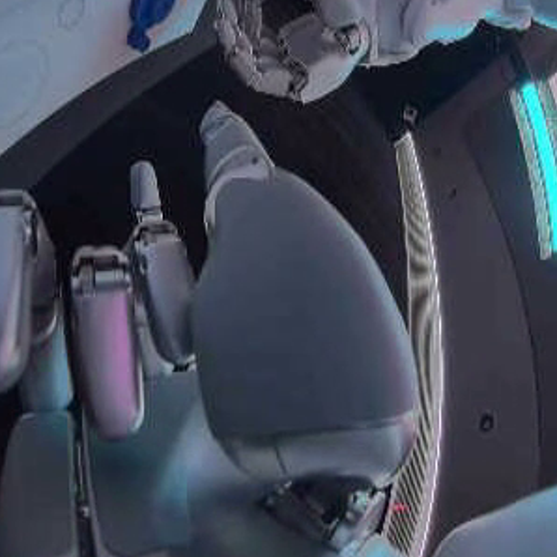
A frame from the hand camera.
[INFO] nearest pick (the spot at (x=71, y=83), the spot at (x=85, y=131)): the spot at (x=71, y=83)
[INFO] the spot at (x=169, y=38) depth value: 258 millimeters
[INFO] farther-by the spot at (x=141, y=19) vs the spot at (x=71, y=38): 49 millimeters
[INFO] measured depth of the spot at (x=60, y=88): 132 millimeters
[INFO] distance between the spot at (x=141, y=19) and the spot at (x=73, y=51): 73 millimeters
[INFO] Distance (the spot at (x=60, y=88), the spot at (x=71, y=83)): 14 millimeters
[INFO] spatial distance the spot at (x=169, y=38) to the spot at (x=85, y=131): 162 millimeters
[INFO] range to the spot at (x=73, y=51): 118 millimeters
